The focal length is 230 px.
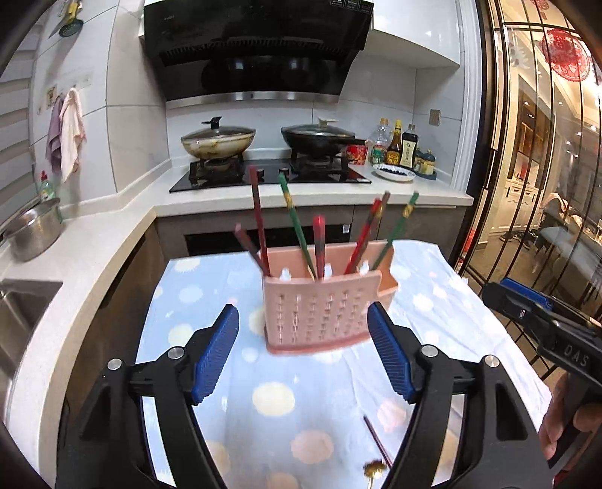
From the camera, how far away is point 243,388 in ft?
0.845

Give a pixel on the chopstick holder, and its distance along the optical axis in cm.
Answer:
(324, 312), 27.5 cm

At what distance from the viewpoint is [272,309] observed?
26.3cm

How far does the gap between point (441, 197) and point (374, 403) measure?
86.9 centimetres

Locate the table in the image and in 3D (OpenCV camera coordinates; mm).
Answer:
(339, 376), at (53, 185, 283)

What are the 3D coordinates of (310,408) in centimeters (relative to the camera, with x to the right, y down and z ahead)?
(1.2, 20.8, 24.0)

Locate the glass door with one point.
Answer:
(534, 151)

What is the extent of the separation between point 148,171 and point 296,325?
0.943 m

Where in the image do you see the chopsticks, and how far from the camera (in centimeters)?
[297,225], 27.5 centimeters

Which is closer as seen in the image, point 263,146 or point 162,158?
point 162,158

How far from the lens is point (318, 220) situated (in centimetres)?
17.1

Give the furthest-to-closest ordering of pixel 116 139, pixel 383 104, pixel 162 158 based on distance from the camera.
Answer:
pixel 383 104 > pixel 162 158 > pixel 116 139

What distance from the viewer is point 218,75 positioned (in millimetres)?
808

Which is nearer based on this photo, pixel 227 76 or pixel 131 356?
pixel 131 356

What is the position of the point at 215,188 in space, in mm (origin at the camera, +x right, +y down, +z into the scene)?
(-297, -193, 743)

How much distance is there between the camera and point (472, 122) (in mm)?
753

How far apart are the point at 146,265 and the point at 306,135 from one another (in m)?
0.723

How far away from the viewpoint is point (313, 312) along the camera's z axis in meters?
0.271

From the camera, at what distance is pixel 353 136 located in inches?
34.84

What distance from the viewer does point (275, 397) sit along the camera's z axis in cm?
25.2

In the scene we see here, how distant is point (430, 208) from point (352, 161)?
48.2 cm
